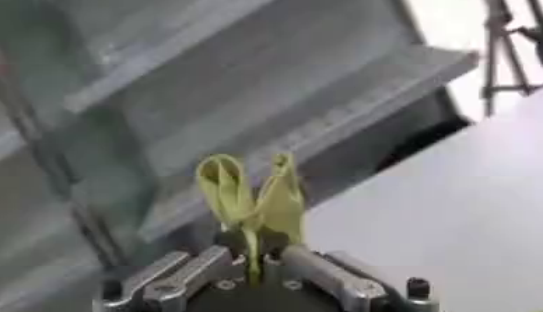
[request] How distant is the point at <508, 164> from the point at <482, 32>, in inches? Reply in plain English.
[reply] Straight-line distance, the point at <482, 32> to the point at <508, 164>: 43 inches.
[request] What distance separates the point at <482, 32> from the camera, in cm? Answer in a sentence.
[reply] The depth of the point at <482, 32> is 145 centimetres.
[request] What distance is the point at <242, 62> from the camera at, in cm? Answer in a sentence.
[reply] The point at <242, 62> appears at a camera distance of 139 centimetres.
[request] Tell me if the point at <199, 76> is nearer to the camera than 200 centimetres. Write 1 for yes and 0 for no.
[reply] 1
